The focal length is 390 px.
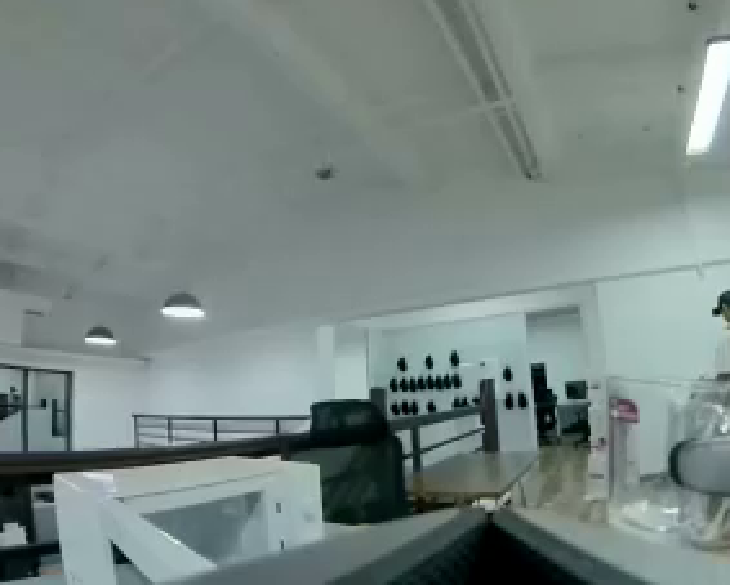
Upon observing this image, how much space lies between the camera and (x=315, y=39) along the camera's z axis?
2611 millimetres

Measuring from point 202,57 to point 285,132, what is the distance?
3.316 ft

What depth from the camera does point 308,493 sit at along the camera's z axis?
757 millimetres

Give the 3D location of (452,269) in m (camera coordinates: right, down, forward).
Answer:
(0.913, -0.254, 4.063)

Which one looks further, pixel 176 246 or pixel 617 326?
pixel 176 246

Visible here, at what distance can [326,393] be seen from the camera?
490.3 cm

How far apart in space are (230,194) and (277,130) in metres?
1.290

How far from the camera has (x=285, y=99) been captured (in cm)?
318.4

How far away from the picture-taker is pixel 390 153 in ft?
11.975

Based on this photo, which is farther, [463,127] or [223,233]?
[223,233]

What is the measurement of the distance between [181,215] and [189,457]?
14.554ft

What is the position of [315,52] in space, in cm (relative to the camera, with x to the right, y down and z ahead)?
(-43.8, -174.1, 272.2)

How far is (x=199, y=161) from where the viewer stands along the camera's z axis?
393.3cm

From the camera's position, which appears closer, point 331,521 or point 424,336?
point 331,521

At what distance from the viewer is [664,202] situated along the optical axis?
2.960 metres

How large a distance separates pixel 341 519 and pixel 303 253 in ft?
13.480

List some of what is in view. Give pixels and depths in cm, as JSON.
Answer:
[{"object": "microwave", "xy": [187, 521], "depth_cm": 78.4}]

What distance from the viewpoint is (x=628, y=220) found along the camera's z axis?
3138 mm
